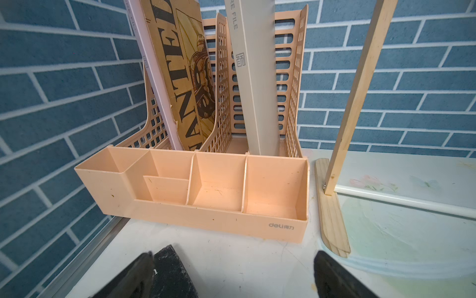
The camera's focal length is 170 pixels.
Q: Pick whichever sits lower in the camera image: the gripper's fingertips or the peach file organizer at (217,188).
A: The gripper's fingertips
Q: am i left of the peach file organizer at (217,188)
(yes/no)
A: No
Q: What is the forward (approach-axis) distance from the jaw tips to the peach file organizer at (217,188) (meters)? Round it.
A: 0.17
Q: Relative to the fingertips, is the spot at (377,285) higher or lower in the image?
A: Lower
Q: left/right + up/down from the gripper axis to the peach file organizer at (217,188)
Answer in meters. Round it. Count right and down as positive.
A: (-0.03, 0.08)
